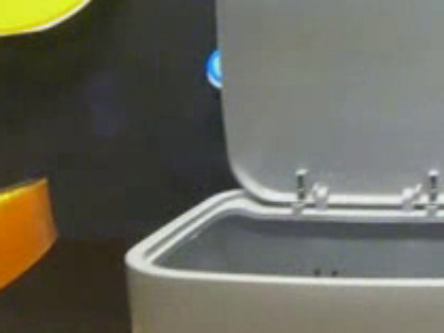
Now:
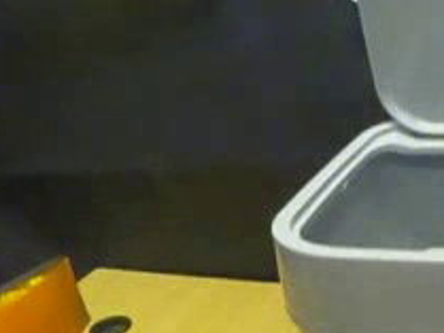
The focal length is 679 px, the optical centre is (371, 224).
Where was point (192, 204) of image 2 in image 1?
[35, 274]
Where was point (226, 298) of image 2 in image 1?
out of view
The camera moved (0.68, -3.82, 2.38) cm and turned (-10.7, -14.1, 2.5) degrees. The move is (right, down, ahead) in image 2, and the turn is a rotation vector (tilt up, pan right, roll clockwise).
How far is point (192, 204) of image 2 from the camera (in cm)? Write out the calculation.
Match in image 1: (35, 274)
Lens distortion: too large to triangulate
Depth by eye ≈ 79.1 cm
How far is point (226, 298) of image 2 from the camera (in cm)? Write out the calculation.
Match in image 1: out of view, so can't triangulate
Depth by eye ≈ 77.4 cm
